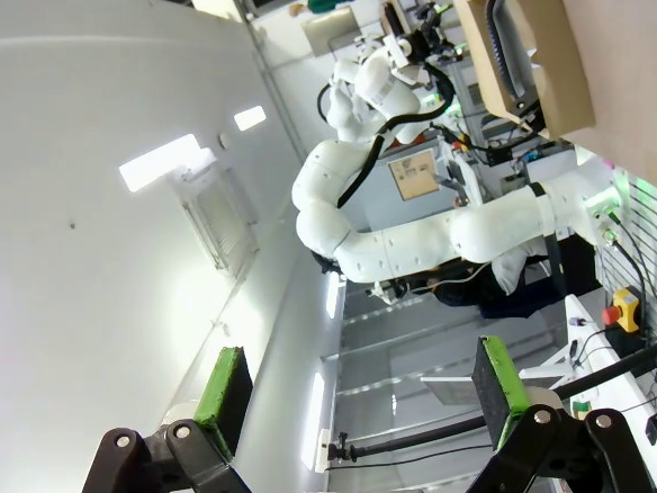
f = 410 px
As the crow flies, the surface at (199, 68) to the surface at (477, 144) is 2.8 m.
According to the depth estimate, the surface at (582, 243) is 2.0 m from the camera.
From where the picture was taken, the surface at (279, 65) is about 5.6 m away.
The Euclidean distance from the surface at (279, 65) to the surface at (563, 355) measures 5.6 m.
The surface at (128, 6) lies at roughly 2.7 m from the camera.
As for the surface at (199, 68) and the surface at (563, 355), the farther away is the surface at (199, 68).
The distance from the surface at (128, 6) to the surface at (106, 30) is 0.5 m.
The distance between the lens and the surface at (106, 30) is 2.4 m.
